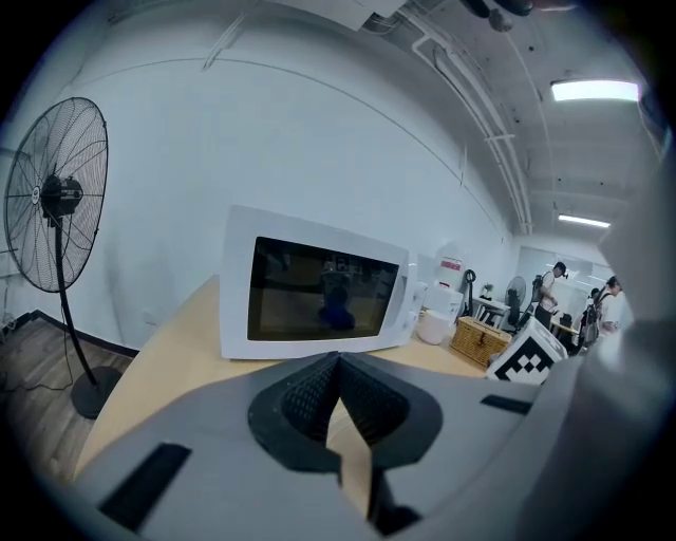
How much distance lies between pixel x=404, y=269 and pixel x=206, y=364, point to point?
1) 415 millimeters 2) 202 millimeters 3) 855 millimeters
1) 415 millimeters
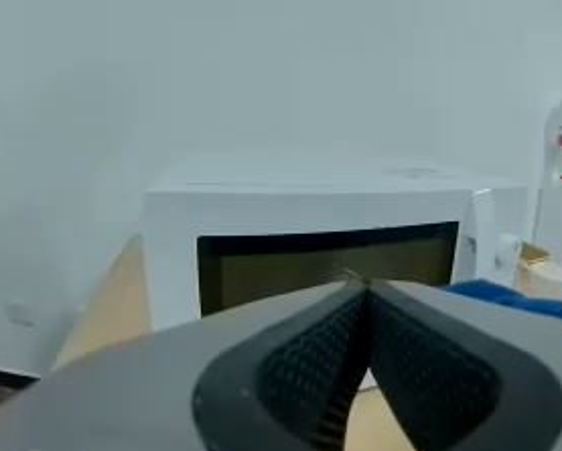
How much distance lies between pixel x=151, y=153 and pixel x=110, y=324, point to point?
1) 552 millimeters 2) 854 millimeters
1) 552 millimeters
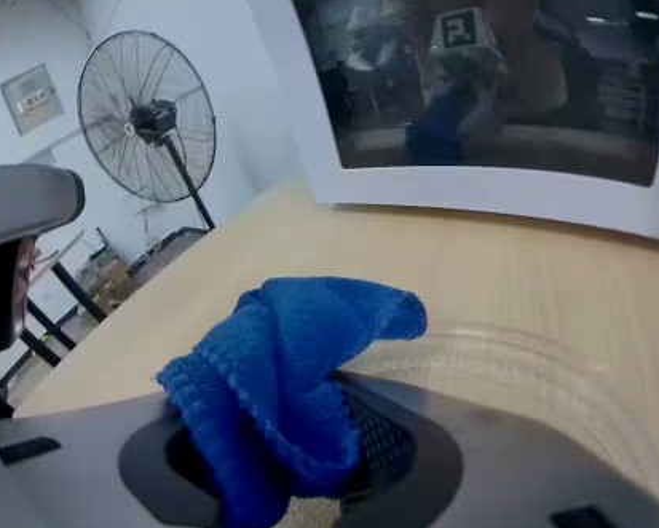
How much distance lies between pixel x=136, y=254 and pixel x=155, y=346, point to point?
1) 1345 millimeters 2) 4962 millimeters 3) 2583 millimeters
3) 2583 millimeters
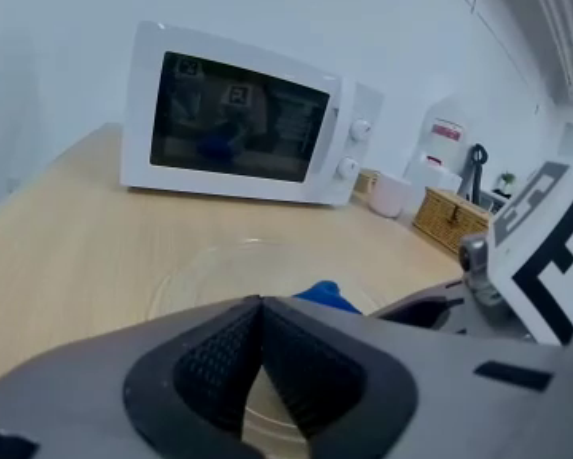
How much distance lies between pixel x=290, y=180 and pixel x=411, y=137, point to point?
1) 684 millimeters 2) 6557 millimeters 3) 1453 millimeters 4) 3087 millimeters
3) 1453 millimeters
